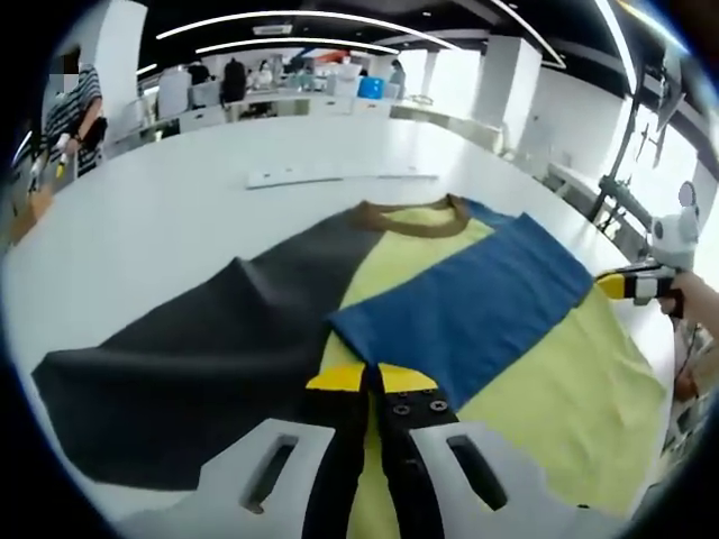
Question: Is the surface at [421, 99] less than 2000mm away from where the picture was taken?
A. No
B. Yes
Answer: A.

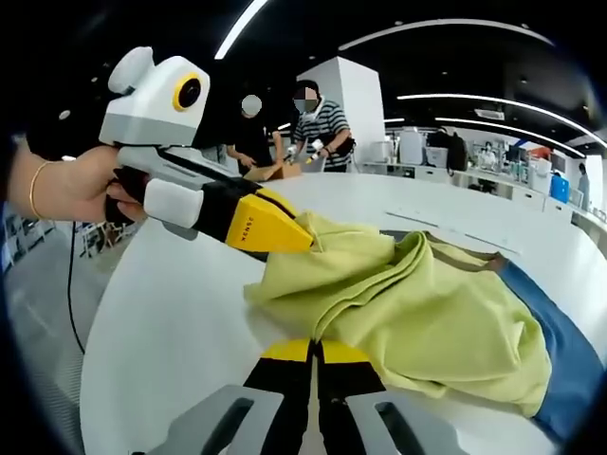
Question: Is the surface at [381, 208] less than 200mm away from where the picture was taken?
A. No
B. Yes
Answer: A.

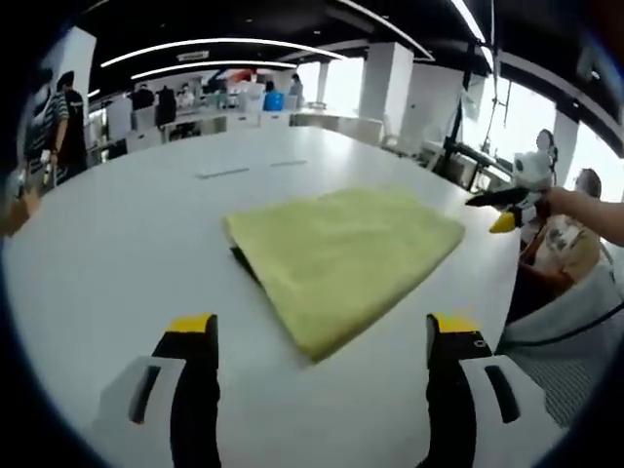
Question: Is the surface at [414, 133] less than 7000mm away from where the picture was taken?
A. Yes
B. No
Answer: A.

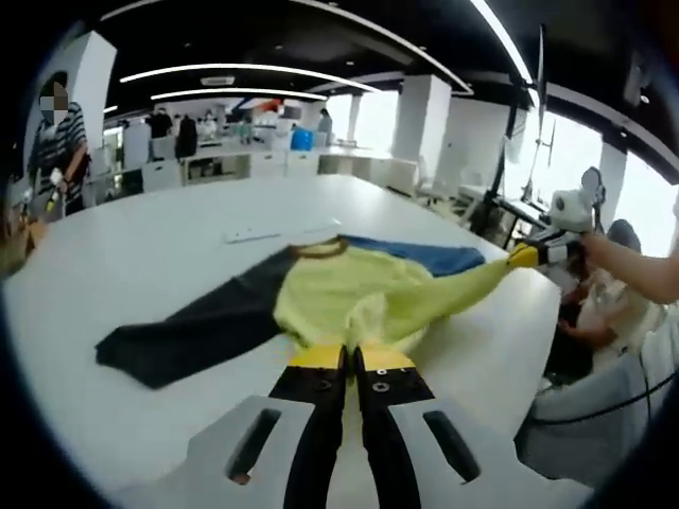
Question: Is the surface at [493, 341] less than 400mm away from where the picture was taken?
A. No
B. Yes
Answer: B.

